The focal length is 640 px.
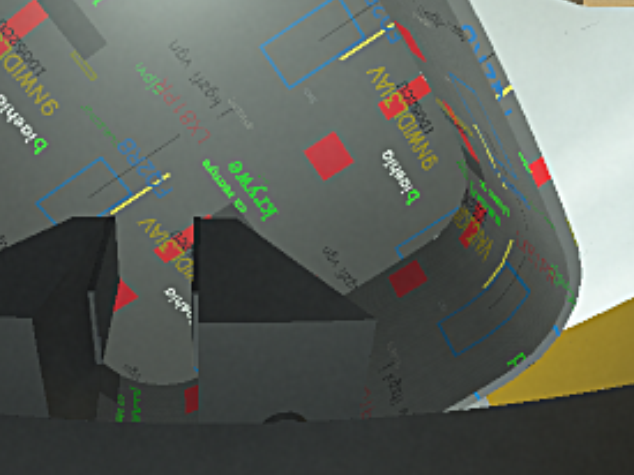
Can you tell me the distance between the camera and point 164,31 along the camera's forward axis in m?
0.216

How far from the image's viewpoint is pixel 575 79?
0.868 ft

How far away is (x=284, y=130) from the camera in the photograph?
0.245 metres

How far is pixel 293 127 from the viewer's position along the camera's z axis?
0.806 feet

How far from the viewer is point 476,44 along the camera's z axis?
15.1cm

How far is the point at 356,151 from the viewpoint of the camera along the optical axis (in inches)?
10.09

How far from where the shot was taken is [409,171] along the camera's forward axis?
266mm

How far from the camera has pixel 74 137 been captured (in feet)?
0.752

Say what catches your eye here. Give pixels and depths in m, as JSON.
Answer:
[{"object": "bin", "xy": [88, 3], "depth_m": 0.205}]
